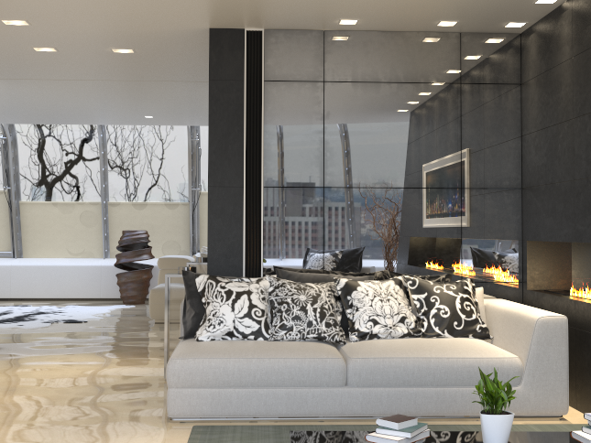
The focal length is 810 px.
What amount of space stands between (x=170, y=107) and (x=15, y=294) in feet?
16.9

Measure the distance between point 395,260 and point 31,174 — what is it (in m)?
9.27

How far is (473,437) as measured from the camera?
13.6 ft

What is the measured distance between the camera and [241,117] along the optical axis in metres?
6.65

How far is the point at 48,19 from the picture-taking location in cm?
638

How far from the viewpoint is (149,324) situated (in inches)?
419

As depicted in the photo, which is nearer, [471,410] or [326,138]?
[471,410]

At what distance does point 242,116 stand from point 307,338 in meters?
1.98

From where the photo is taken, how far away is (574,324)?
5.72 meters

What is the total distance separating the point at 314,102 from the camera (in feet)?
21.9

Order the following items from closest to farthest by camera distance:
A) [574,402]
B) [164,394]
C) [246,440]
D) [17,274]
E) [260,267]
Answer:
[246,440] < [574,402] < [164,394] < [260,267] < [17,274]

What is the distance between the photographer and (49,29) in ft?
22.0

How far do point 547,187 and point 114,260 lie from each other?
959cm

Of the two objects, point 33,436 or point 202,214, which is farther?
point 202,214

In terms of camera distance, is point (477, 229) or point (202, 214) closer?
point (477, 229)

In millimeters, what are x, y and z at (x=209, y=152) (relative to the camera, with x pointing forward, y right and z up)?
(6627, -705, 567)

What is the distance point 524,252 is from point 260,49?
2.74 metres

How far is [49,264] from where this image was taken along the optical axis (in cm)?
1400

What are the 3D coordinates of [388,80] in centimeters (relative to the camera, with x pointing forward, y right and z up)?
(673, 78, 118)

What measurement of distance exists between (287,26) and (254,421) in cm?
317

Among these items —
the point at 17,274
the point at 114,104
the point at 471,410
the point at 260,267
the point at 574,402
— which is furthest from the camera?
the point at 17,274

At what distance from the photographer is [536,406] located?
211 inches

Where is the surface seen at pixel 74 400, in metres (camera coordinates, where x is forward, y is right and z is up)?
(5.89, -1.60, -1.29)
